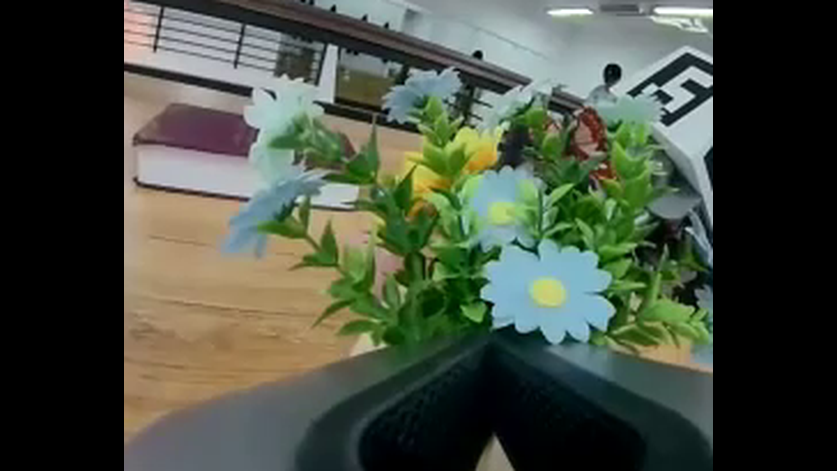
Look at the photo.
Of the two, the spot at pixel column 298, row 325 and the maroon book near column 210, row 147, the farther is the maroon book near column 210, row 147.
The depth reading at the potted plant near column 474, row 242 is 119 millimetres.
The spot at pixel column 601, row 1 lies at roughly 4139 millimetres from the camera.
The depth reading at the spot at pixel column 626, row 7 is 3661 millimetres.
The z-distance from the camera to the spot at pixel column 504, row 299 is 107 millimetres.
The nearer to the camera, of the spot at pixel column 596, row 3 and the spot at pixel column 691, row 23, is the spot at pixel column 691, row 23.
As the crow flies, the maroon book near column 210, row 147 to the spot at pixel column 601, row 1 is 6046 millimetres.
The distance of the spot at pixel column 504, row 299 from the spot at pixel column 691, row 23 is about 5239 millimetres.
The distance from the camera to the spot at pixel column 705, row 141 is 126 millimetres.
